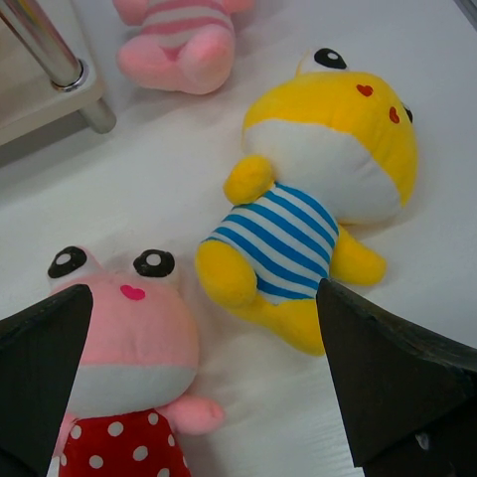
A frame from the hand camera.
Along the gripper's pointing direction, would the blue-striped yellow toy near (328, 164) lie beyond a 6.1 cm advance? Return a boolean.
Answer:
True
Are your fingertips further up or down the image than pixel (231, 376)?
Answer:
Up.
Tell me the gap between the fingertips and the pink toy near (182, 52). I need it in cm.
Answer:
21.0 cm.
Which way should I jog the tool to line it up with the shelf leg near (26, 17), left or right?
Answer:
Left.
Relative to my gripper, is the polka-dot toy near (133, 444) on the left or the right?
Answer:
Left.
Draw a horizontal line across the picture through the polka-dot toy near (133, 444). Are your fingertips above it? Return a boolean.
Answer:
True.
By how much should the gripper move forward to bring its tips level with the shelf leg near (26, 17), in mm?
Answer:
173 mm.
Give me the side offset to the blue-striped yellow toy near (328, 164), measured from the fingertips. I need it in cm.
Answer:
7.2 cm to the right.
